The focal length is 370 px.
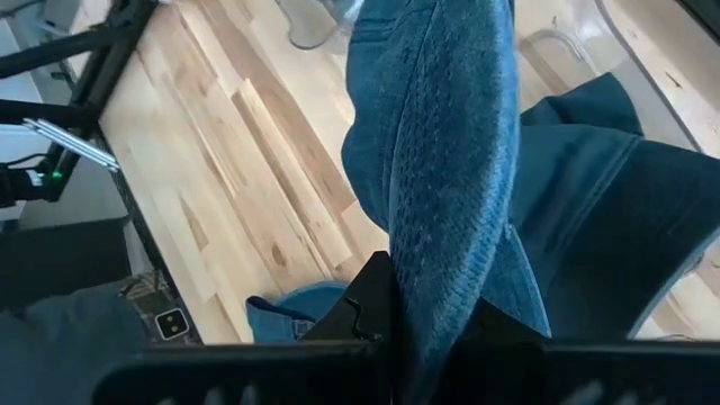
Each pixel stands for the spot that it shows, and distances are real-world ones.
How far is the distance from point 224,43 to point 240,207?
0.231m

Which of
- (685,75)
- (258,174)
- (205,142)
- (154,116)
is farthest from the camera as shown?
(154,116)

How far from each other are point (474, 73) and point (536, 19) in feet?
1.002

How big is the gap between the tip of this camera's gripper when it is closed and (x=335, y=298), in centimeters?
34.2

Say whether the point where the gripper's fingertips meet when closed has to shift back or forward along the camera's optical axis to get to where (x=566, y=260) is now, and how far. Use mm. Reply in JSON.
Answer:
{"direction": "forward", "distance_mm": 113}

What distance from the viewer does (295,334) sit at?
0.456 meters

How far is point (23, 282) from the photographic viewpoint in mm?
1783

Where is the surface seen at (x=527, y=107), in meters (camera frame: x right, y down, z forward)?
(0.142, -0.085, 0.322)

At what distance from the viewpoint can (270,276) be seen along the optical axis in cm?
50.8

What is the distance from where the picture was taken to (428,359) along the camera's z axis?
0.064 meters

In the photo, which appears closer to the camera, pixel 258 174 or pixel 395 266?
pixel 395 266

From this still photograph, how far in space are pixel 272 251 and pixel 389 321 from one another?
45.8 centimetres

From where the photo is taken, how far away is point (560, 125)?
25.4 centimetres

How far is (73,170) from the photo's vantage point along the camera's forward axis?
797 mm

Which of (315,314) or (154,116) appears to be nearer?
(315,314)

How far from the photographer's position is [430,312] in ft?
0.236

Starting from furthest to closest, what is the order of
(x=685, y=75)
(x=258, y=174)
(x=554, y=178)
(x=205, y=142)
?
(x=205, y=142) > (x=258, y=174) > (x=685, y=75) > (x=554, y=178)

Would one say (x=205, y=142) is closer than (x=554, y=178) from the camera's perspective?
No

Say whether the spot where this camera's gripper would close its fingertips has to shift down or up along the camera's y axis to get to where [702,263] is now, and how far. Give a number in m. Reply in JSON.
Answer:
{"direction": "down", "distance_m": 0.027}

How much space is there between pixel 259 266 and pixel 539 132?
405 millimetres

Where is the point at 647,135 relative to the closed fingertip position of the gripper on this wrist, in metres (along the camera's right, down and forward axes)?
(0.208, -0.072, 0.171)

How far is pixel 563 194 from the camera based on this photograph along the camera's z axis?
0.761 feet

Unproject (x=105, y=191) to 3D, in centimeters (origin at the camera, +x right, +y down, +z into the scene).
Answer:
(-183.0, -8.3, 252.1)

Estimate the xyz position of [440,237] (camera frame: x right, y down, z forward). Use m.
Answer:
(0.014, 0.007, 0.072)

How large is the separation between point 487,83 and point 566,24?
0.999 feet

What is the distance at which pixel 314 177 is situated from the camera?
45.0 cm

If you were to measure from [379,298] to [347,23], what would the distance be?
39.2cm
